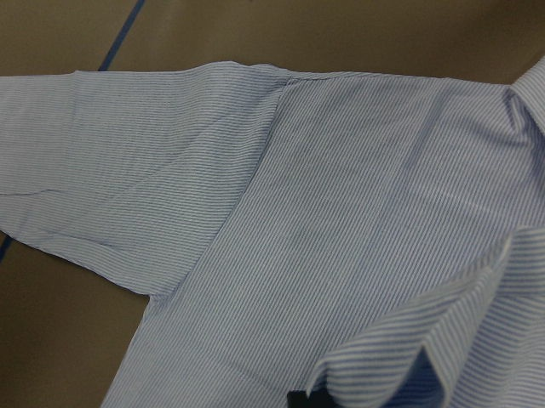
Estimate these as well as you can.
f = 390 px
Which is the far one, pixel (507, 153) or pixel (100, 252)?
Pixel (100, 252) is deeper.
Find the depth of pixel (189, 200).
Estimated at 0.34 m.
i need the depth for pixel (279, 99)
The depth is 0.34 m.
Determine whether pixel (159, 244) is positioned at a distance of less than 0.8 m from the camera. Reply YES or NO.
YES
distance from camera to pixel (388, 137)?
0.31 m from the camera.
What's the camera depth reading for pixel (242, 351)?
Roughly 0.30 m.
